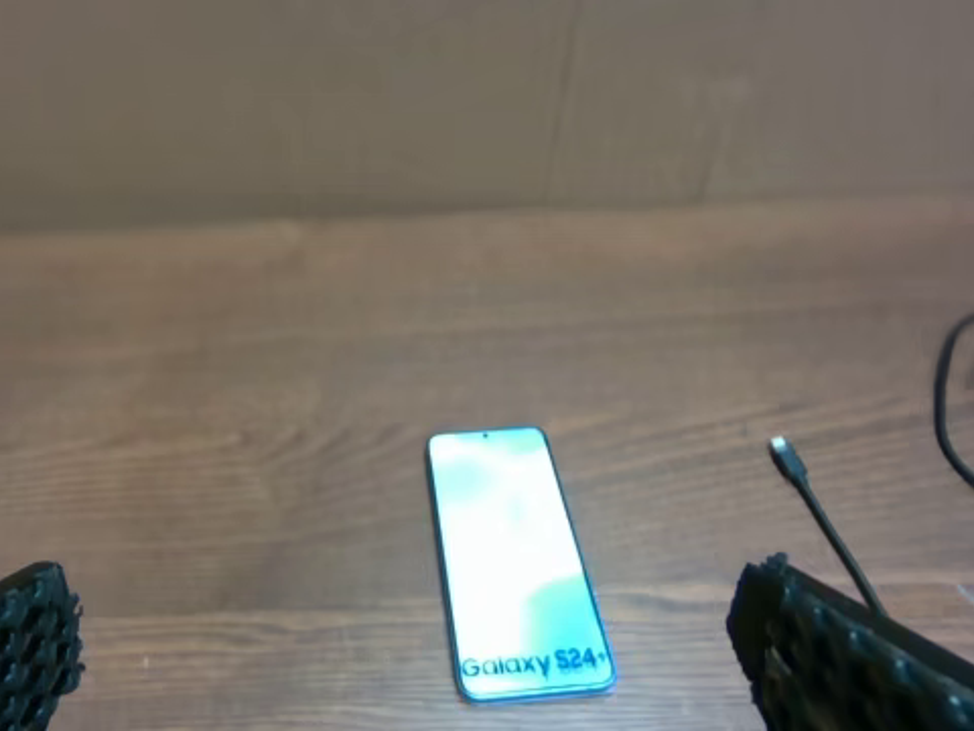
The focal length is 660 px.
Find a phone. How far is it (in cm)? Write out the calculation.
Position in the image: (526, 630)
Edges: (443, 573), (582, 554)
Apparent span = sqrt((582 - 443)^2 + (573 - 554)^2) = 140 px
Actual span ≈ 7.5 cm
Depth = focal length * actual span / apparent span = 660 * 7.5 / 140 = 35.4 cm
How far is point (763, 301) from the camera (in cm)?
51.3
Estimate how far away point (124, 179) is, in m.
0.611
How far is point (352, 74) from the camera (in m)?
0.539
